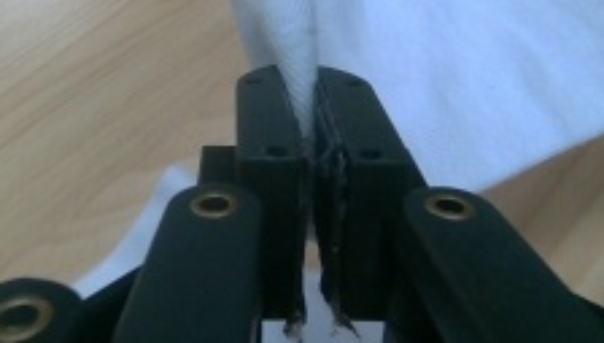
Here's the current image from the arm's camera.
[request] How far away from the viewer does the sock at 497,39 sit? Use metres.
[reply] 0.160 metres.
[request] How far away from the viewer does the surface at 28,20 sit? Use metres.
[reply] 0.217 metres.
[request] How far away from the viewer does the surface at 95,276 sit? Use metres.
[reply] 0.174 metres.
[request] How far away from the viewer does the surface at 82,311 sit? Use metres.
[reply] 0.062 metres.
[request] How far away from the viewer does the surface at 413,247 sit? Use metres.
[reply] 0.073 metres.
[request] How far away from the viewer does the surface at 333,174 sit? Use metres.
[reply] 0.092 metres.
